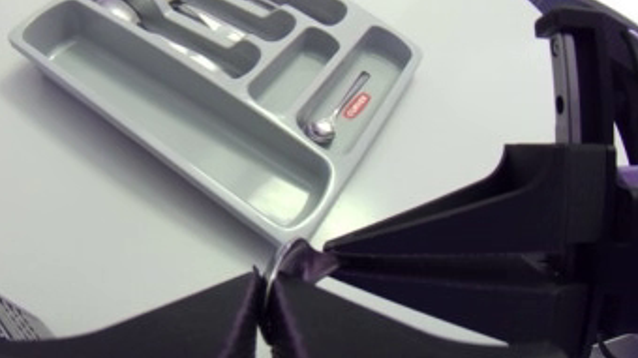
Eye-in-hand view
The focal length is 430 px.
[INFO] 3D dist pixel x=336, y=132 to pixel x=44, y=62: 289 mm.
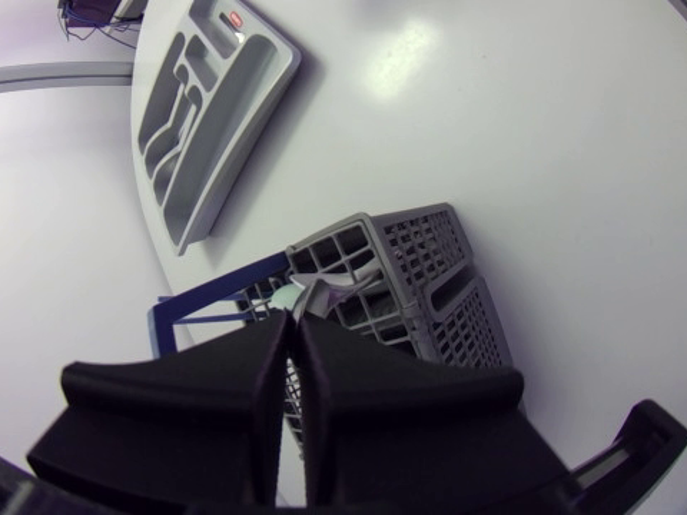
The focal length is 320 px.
[INFO] 3D dist pixel x=474, y=92 to pixel x=163, y=32: 663 mm.
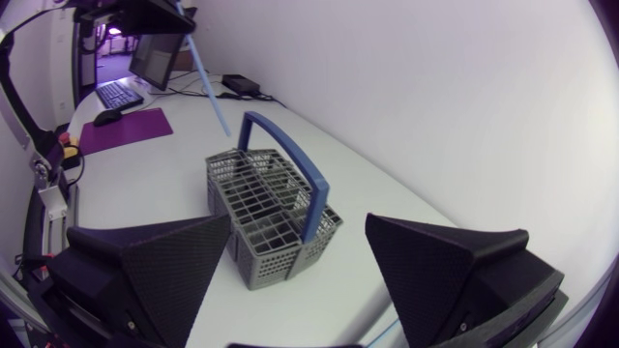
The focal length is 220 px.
[INFO] 3D dist pixel x=409, y=253 to pixel x=399, y=291: 21 mm.
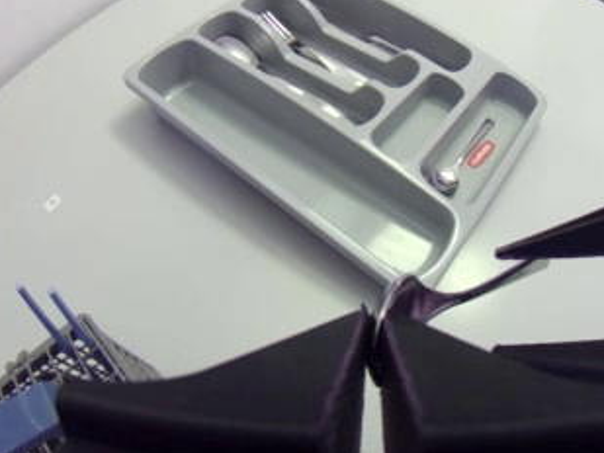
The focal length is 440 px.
[INFO] 3D dist pixel x=233, y=252 to pixel x=333, y=305: 96 mm.
